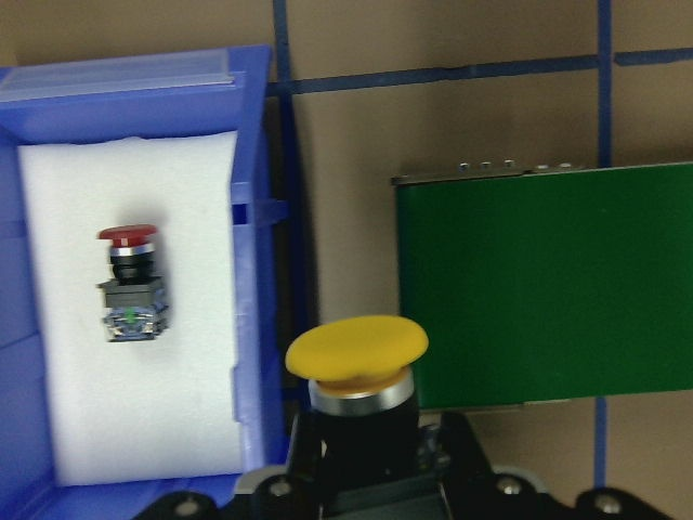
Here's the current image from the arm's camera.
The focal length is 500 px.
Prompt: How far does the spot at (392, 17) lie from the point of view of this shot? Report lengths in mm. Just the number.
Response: 374

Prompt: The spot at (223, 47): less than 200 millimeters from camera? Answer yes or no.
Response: no

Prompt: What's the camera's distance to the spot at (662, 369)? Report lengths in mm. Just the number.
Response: 334

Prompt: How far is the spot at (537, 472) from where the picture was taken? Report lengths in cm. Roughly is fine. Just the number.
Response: 42

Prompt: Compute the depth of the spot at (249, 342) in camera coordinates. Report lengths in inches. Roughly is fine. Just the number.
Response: 10

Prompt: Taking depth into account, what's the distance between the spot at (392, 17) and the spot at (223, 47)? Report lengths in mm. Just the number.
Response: 128

